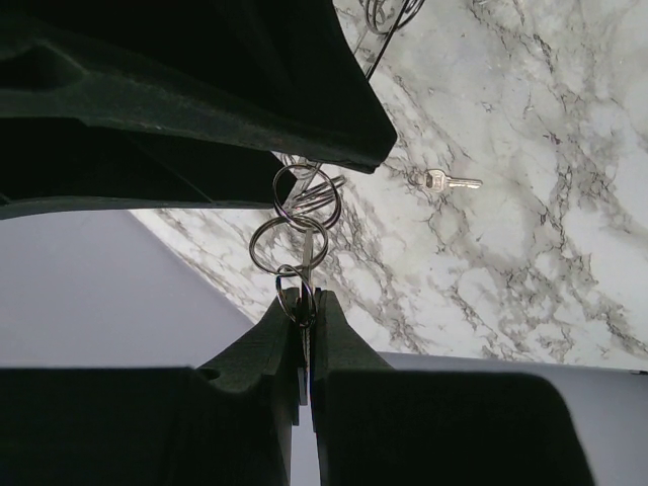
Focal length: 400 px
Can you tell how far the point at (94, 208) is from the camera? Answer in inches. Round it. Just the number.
4
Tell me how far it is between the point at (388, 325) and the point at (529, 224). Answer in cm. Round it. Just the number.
31
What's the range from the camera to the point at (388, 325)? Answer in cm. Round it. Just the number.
64
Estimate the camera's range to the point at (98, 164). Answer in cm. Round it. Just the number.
10
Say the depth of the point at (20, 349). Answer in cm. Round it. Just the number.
55
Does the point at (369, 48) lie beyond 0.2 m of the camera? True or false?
true
